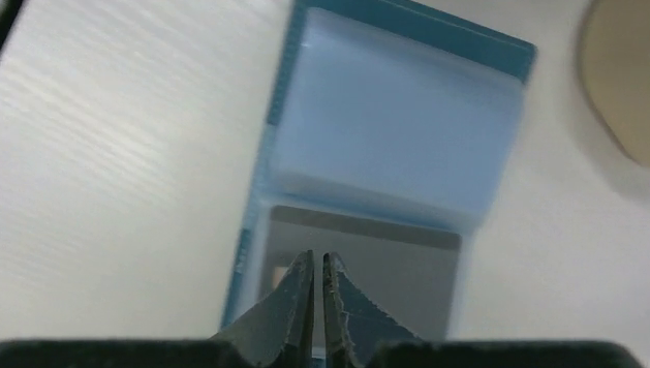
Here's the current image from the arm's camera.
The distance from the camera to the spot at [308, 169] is 0.170 metres.
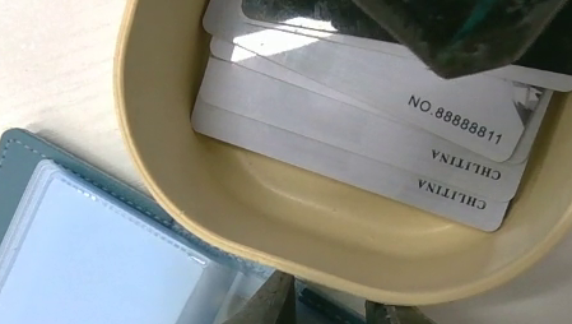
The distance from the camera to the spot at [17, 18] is 0.178 metres.
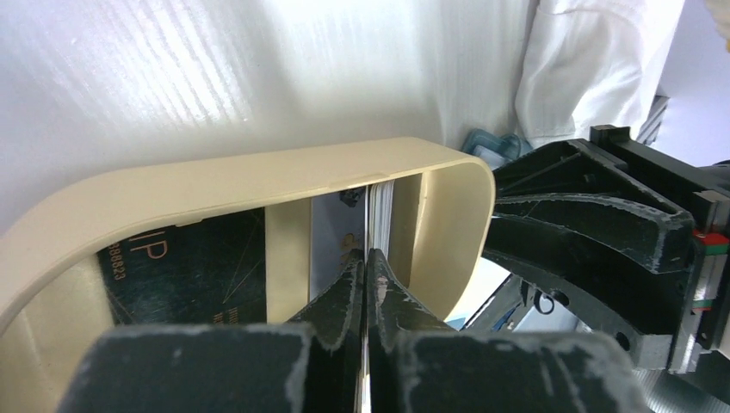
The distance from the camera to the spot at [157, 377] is 0.031 metres.
